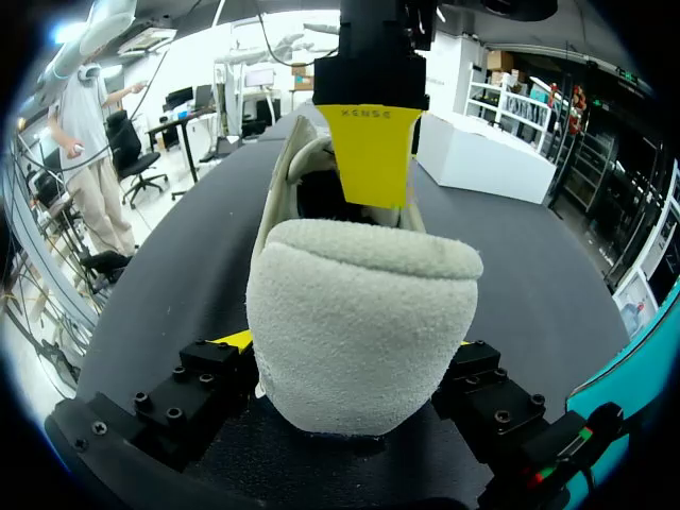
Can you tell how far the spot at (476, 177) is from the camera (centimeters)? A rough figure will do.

31 cm

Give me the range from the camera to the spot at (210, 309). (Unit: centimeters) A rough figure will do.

14 cm

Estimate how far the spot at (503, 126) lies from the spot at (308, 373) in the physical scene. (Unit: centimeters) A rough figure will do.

457 cm

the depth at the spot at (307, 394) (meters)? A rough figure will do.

0.06 m

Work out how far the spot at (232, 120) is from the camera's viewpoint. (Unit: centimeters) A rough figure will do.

158 cm

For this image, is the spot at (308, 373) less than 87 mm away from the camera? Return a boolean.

True

